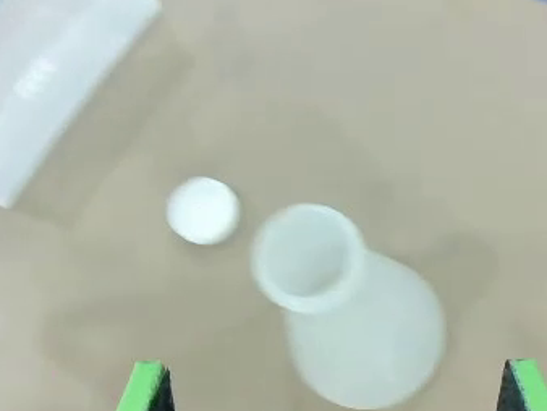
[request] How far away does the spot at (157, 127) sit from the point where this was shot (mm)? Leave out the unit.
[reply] 532
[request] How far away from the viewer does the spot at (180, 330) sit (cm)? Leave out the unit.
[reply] 44.1
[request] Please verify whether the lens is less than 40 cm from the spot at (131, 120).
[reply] no
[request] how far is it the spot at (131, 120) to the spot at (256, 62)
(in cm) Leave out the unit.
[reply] 13.0
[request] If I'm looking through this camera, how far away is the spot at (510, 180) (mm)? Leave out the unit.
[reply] 408
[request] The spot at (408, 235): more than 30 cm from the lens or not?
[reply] yes
